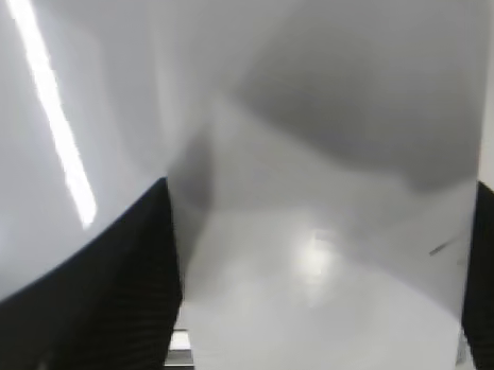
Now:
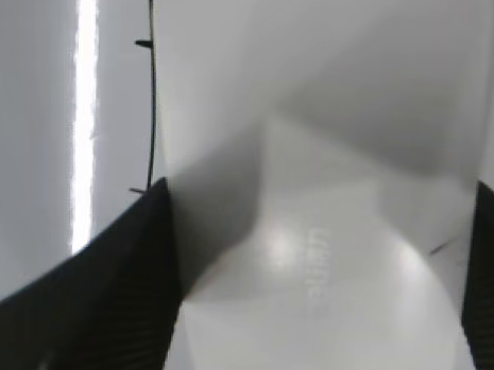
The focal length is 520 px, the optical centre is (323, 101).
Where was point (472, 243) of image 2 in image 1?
on the gripper
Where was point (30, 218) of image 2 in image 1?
out of view
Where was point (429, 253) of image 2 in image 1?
moved
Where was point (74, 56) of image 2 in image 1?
out of view
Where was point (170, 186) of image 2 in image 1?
on the gripper
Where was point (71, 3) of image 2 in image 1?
out of view
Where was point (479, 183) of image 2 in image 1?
on the gripper
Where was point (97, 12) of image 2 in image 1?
out of view
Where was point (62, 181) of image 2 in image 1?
out of view
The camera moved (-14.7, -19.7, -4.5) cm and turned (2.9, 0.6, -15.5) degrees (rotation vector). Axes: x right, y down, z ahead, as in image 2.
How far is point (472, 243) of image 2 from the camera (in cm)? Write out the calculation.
Same point in image 1: it moves with the camera, so can't triangulate
Depth ≈ 10.1 cm
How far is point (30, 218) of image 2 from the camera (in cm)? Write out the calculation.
Same point in image 1: out of view, so can't triangulate
Depth ≈ 21.0 cm
